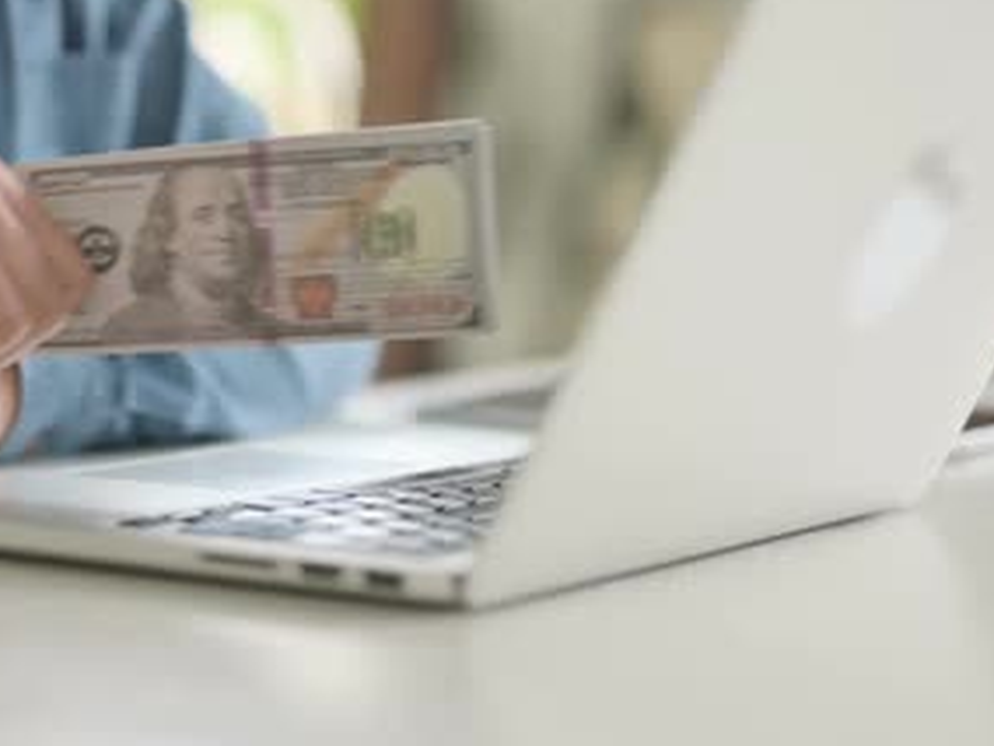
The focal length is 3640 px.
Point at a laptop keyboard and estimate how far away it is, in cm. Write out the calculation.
Pixel: (358, 513)
Edge pixels: (124, 527), (498, 506)
Size in the image = √((498 − 124)² + (527 − 506)²) = 375 px
Physical size ≈ 11.9 cm
Depth = focal length × physical size ÷ size in the image = 3640 × 11.9 ÷ 375 = 115.5 cm
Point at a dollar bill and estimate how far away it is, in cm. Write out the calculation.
Pixel: (281, 239)
Edge pixels: (82, 250), (491, 225)
Size in the image = √((491 − 82)² + (250 − 225)²) = 410 px
Physical size ≈ 12.9 cm
Depth = focal length × physical size ÷ size in the image = 3640 × 12.9 ÷ 410 = 114.5 cm
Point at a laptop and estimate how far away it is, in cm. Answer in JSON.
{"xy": [726, 278], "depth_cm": 101.4}
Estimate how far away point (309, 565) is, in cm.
107.0
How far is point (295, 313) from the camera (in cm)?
115.2
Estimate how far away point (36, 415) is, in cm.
145.5
